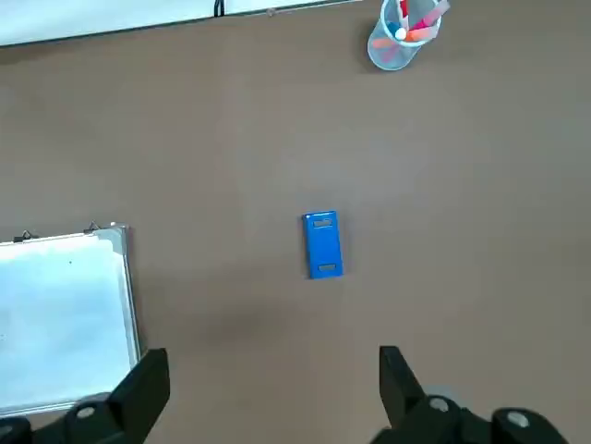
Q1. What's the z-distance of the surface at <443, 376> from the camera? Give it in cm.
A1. Roughly 62.7 cm.

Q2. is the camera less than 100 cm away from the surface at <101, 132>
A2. Yes.

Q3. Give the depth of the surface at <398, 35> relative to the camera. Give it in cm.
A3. I'd estimate 51.1 cm.

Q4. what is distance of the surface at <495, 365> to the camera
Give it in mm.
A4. Looks like 628 mm.

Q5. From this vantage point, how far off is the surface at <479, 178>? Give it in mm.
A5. It's about 622 mm away.

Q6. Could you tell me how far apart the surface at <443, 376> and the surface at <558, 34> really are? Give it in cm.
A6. 62.9 cm

